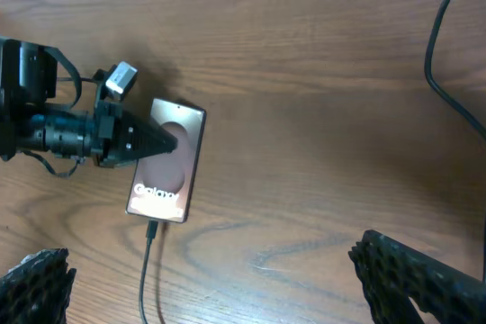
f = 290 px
(1) Camera view: the phone seen at 163,181 left or right of the gripper? Answer in a sentence.
Solution: The phone seen at 163,181 is positioned to the gripper's left.
(2) If we only count the gripper's forward direction, how far is the phone seen at 163,181 from the fingertips (cm)? No need to be exact. Answer in a sentence.
Solution: The phone seen at 163,181 lies ahead of the gripper tips, along the gripper axis, by 28 centimeters.
